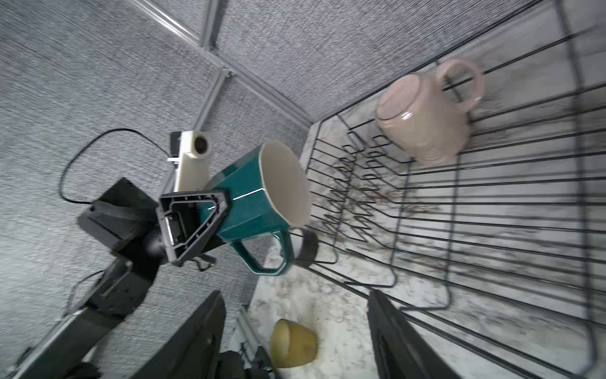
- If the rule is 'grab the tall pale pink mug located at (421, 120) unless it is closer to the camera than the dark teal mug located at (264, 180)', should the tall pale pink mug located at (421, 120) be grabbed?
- Yes
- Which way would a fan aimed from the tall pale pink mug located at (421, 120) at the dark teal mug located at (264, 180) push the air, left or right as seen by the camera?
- Left
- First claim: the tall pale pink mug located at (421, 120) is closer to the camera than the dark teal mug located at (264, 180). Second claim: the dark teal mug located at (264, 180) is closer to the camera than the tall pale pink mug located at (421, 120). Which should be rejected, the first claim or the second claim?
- The first claim
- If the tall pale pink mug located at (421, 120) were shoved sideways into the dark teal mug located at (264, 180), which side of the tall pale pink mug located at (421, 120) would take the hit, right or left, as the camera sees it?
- Left
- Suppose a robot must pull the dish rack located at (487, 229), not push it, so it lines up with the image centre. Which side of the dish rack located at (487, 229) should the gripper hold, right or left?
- Left
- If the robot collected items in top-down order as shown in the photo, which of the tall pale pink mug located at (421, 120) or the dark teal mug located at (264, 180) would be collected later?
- The dark teal mug
